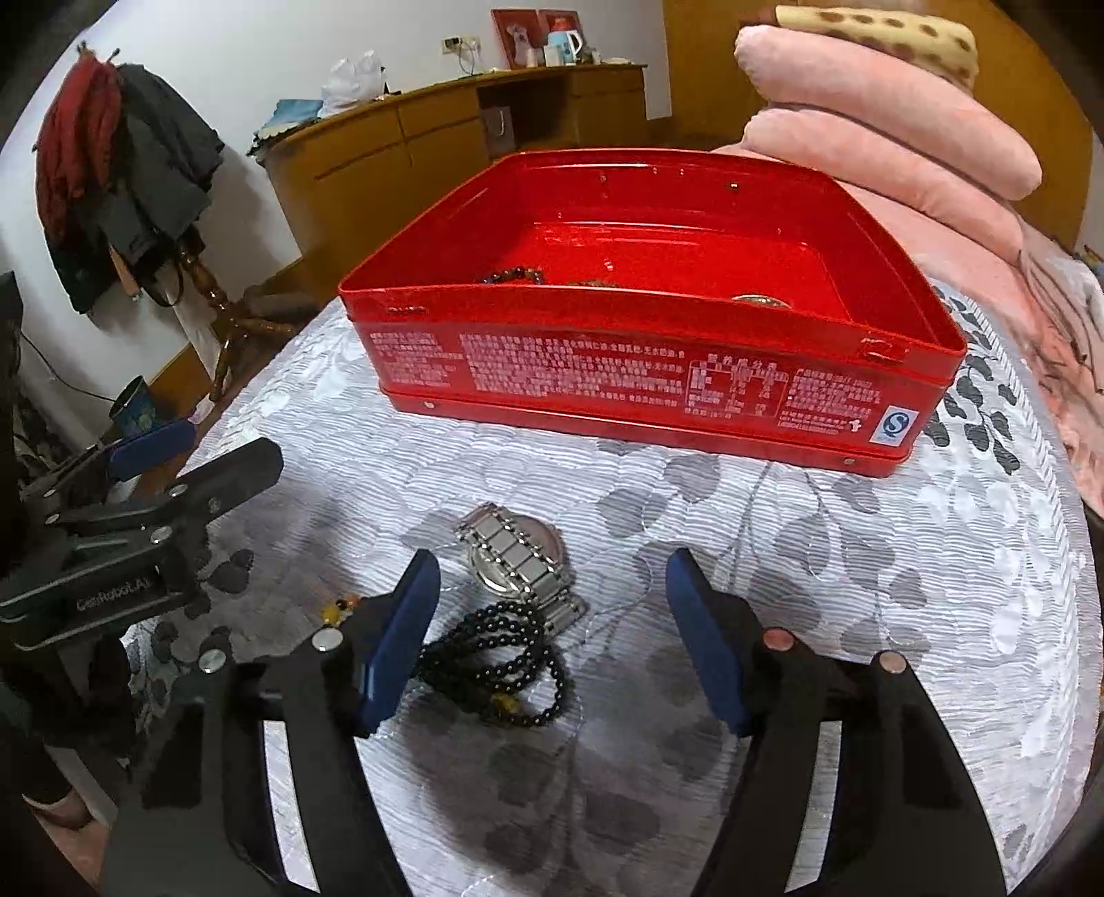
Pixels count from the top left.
Toward the silver metal watch, the red tray at x=837, y=378 must move in the image in this vertical direction: down.
Taking the red tray at x=837, y=378 as reference, the silver metal watch appears on the left side in the photo.
